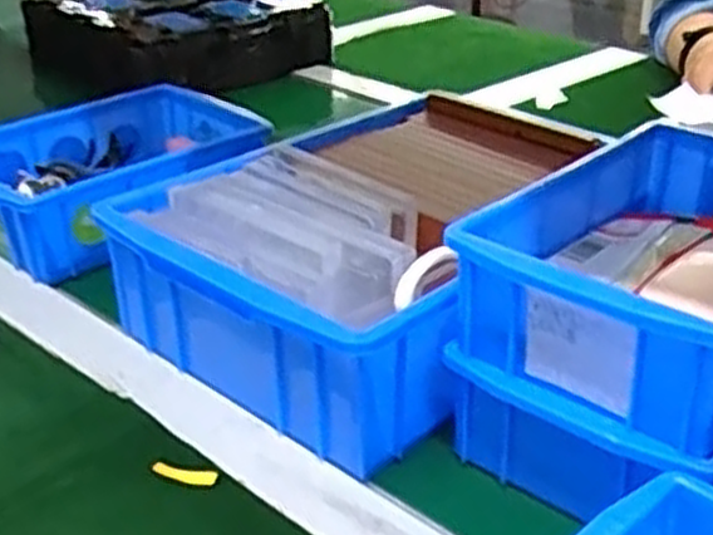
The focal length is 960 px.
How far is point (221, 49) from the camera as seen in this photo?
99.3 cm

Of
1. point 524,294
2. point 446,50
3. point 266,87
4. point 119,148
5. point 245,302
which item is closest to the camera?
point 524,294

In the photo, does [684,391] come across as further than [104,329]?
No

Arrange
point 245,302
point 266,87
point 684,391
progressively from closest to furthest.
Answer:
point 684,391 < point 245,302 < point 266,87

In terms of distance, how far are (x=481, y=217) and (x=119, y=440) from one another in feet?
0.682

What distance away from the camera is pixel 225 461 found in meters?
0.456

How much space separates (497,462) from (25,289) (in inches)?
13.19

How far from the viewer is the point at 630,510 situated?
1.086 ft

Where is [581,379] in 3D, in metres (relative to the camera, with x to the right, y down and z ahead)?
(0.092, 0.046, 0.389)

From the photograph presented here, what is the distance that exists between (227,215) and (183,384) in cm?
9.5

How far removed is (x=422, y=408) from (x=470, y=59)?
2.412 ft

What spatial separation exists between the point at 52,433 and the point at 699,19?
2.585 feet

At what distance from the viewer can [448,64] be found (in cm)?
111.7

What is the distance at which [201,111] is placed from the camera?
2.483ft

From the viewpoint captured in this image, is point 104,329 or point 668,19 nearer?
point 104,329

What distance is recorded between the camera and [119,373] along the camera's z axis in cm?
53.3

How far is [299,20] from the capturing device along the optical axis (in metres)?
1.025

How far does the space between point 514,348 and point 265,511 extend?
131 millimetres

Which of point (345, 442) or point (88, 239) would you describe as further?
point (88, 239)

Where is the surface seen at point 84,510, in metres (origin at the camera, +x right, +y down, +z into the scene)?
(-0.118, 0.106, 0.426)

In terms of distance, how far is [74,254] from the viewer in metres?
0.637

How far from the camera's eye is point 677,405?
1.170ft

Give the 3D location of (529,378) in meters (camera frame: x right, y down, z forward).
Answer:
(0.074, 0.048, 0.408)
